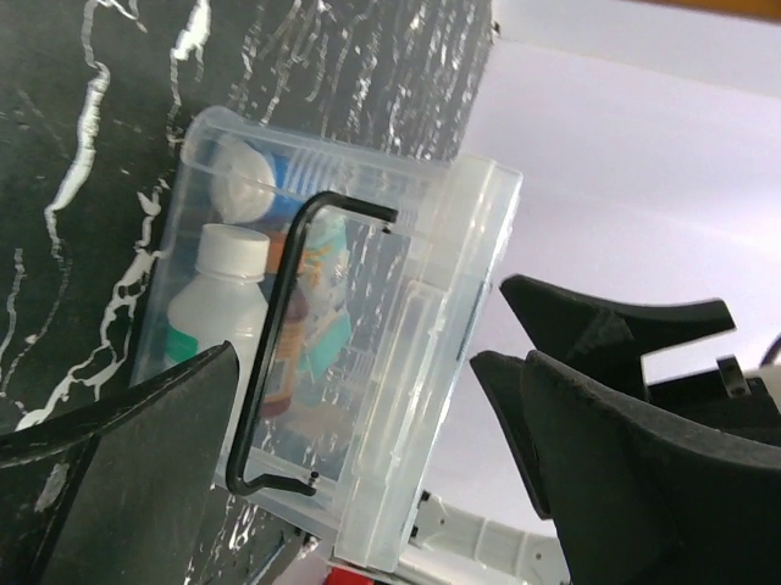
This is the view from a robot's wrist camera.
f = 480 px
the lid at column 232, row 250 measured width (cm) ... 3
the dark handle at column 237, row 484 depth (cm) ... 16
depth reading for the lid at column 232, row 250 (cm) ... 20
